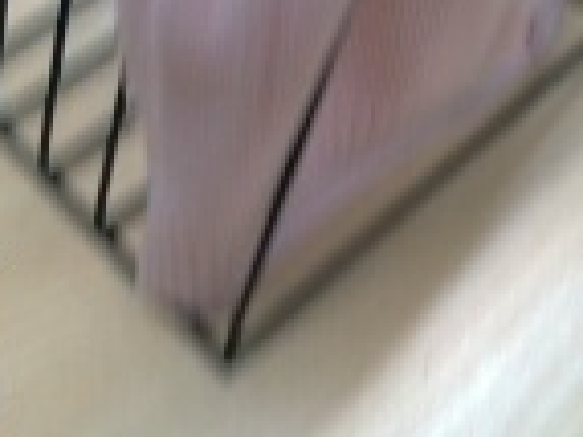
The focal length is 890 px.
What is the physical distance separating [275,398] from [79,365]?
5.9 centimetres

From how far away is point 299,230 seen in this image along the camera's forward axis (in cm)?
26.5

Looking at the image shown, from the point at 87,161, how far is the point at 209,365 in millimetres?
89

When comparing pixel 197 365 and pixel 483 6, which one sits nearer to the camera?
pixel 483 6

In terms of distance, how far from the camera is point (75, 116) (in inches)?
12.22

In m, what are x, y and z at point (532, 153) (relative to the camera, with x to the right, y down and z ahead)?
(0.077, -0.021, 0.290)

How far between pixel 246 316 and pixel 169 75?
0.099 meters

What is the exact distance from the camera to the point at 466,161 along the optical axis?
29.0 cm

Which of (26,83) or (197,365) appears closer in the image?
(197,365)

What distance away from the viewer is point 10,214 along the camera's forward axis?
289 millimetres

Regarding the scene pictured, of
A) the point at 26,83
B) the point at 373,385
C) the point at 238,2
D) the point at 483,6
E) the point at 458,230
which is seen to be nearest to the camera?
the point at 238,2

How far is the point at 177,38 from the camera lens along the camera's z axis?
177 mm

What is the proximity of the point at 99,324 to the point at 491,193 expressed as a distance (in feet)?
0.420

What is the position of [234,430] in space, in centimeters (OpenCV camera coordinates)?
(-1.6, 5.8, 24.5)

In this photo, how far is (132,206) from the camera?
287 millimetres

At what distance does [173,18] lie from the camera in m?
0.174

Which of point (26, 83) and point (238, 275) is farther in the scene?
point (26, 83)

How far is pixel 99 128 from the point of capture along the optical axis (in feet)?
1.006

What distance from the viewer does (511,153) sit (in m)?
0.290

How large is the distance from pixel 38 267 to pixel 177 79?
118 mm

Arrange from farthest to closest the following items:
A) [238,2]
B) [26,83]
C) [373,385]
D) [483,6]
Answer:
1. [26,83]
2. [373,385]
3. [483,6]
4. [238,2]

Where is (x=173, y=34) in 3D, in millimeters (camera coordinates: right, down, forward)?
(-24, -37, 177)

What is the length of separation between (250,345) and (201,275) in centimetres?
3.3
